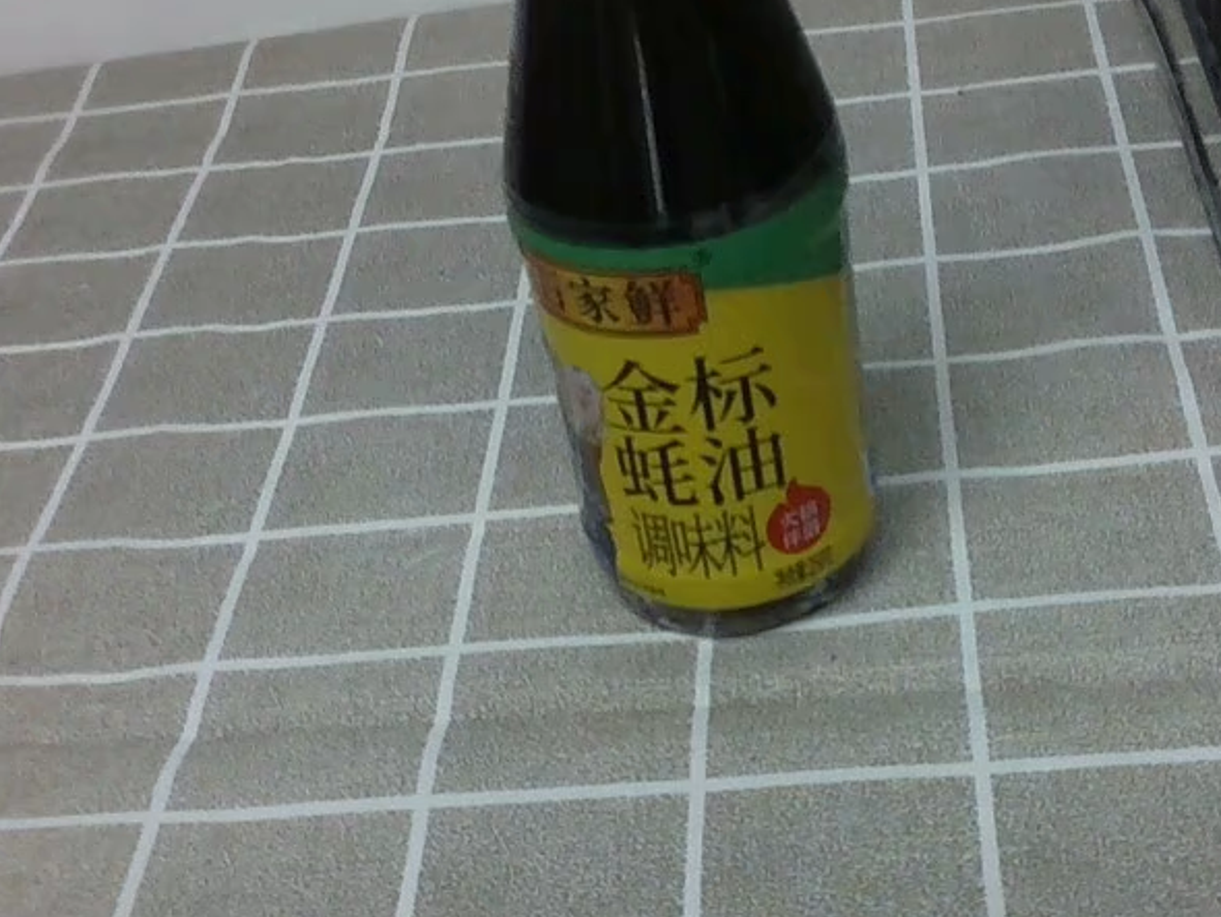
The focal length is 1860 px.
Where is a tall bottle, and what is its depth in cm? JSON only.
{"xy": [675, 143], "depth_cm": 28.1}
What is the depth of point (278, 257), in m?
0.467
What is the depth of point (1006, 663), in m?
0.330
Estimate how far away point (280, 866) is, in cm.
31.7
